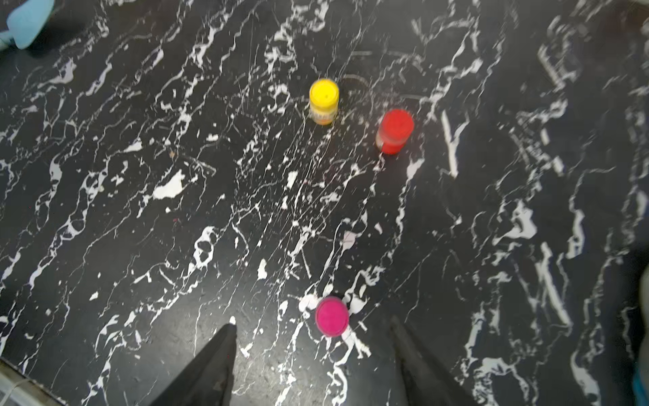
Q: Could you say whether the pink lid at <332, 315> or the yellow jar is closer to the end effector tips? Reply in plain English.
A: The answer is the pink lid.
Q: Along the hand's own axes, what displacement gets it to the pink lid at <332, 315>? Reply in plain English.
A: Shift 1.5 cm right, 9.8 cm down and 9.0 cm forward.
